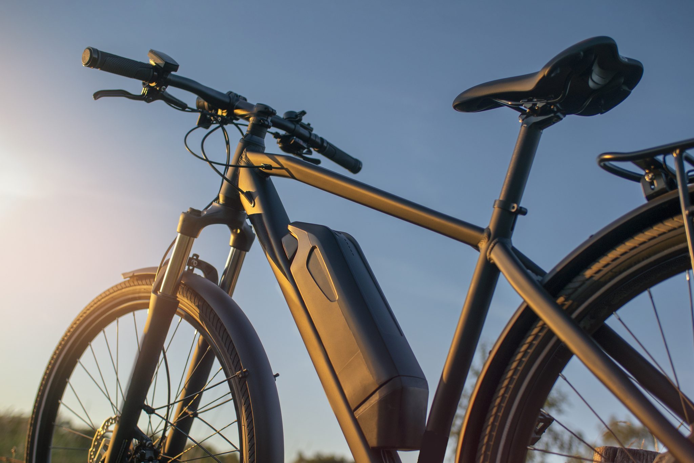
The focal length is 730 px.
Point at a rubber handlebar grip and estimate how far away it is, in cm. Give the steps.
Location: (118, 64)
Opposite edges: (82, 55), (155, 75)
Apparent span = √((155 − 82)² + (75 − 55)²) = 76 px
Actual span ≈ 11.3 cm
Depth = focal length × actual span / apparent span = 730 × 11.3 / 76 = 108.5 cm
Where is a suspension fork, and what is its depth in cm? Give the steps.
Location: (204, 352)
Opposite edges: (170, 456), (246, 225)
Apparent span = √((246 − 170)² + (456 − 225)²) = 243 px
Actual span ≈ 37.3 cm
Depth = focal length × actual span / apparent span = 730 × 37.3 / 243 = 112.1 cm
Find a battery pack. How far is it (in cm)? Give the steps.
Location: (359, 337)
Opposite edges: (307, 224), (413, 449)
Apparent span = √((413 − 307)² + (449 − 224)²) = 249 px
Actual span ≈ 31.6 cm
Depth = focal length × actual span / apparent span = 730 × 31.6 / 249 = 92.6 cm
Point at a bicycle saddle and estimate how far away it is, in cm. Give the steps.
Location: (564, 82)
Opposite edges: (453, 103), (642, 67)
Apparent span = √((642 − 453)² + (103 − 67)²) = 192 px
Actual span ≈ 22.4 cm
Depth = focal length × actual span / apparent span = 730 × 22.4 / 192 = 85.2 cm
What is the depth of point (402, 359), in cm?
90.9
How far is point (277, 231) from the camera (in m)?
1.054
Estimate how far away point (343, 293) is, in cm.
95.1
